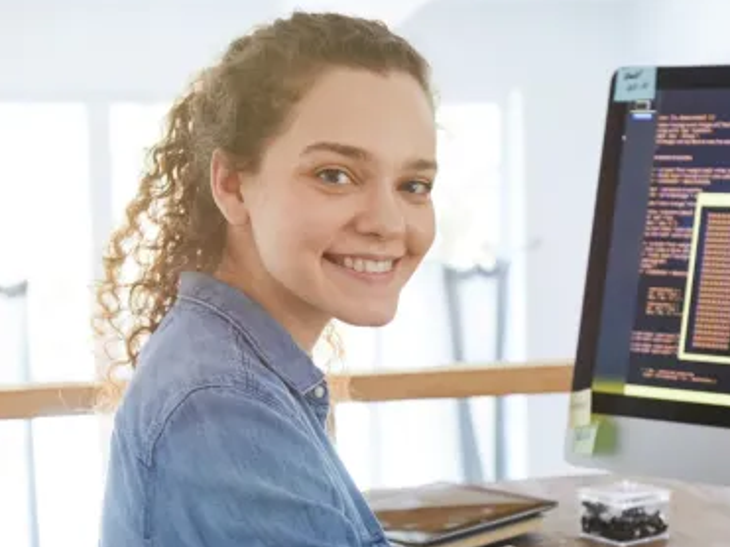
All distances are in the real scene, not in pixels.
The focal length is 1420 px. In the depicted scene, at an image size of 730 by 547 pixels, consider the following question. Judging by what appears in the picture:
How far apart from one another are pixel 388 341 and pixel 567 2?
81.8 inches

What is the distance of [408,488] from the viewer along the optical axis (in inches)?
68.9

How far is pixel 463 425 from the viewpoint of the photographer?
7133mm

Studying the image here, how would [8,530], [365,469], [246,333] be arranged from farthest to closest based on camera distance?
[365,469] → [8,530] → [246,333]

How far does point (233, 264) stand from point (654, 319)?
523mm

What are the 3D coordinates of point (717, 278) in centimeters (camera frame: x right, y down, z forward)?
(35, 0, 141)

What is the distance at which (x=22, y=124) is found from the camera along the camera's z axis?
7347 mm

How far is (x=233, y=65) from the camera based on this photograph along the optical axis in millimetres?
1117

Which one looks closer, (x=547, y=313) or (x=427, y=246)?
(x=427, y=246)

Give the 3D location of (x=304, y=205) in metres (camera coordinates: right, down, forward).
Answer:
(-0.04, -0.05, 1.06)

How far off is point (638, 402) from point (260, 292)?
20.7 inches

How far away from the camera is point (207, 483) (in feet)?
2.98

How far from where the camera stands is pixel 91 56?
24.0 feet

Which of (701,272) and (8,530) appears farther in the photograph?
(8,530)

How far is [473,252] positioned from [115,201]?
6.26 feet

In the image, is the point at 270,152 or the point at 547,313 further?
the point at 547,313

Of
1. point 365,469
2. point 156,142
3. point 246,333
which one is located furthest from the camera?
point 365,469

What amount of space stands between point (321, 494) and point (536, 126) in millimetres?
6914

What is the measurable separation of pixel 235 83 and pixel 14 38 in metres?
6.46

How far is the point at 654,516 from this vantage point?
1.51m

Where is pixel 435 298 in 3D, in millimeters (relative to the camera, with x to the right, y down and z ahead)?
(386, 134, 7722)

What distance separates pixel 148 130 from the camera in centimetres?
732

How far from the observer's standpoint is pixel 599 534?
1513mm
